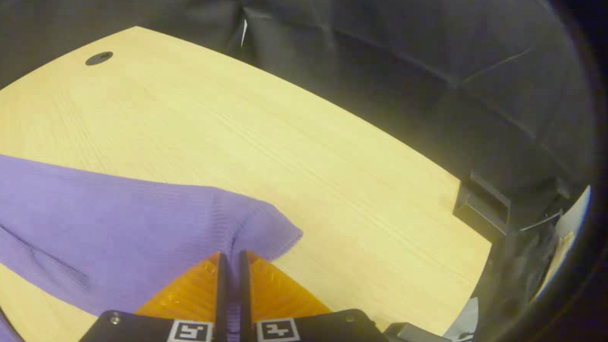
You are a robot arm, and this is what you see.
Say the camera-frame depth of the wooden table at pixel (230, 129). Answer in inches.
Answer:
About 8.0 inches
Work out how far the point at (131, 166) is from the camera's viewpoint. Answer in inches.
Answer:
About 6.2 inches
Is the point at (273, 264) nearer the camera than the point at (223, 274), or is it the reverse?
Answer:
The point at (223, 274)
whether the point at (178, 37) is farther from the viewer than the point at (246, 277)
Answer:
Yes
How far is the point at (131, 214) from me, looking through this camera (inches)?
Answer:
About 5.3 inches
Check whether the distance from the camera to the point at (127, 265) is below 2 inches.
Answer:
No
